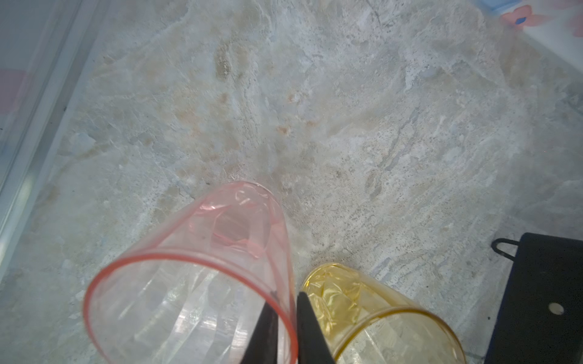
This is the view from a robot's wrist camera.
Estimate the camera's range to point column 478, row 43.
roughly 21.6 cm

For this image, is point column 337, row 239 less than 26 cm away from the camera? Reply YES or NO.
YES

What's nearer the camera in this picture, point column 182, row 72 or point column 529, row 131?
point column 182, row 72

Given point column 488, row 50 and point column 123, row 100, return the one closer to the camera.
point column 123, row 100

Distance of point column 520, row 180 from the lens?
roughly 22.8 cm

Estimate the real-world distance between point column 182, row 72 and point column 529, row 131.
roughly 36.5 cm

